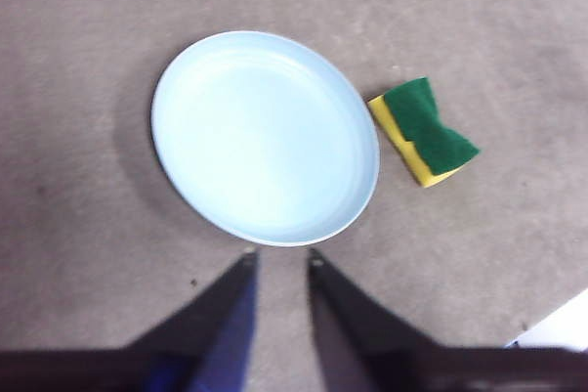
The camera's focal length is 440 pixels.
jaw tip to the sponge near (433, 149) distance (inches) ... 14.1
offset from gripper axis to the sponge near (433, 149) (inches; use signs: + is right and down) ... 5.9, 2.4
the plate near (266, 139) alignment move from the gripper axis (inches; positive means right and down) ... -0.6, 1.5
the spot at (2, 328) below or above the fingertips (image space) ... below
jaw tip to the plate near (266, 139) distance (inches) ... 10.9
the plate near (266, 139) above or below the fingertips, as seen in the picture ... above
